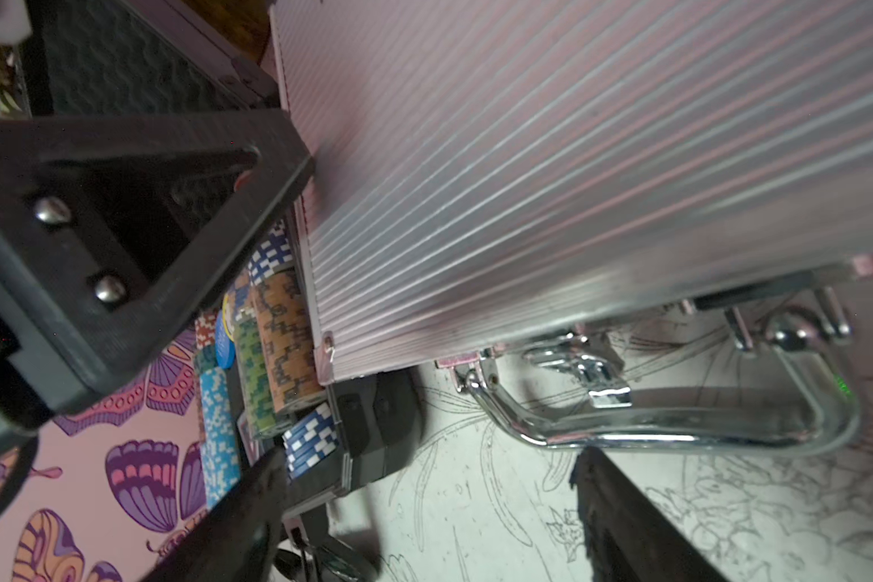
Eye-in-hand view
lateral correction for the chrome handle @ column 814, row 426: right 3 inches
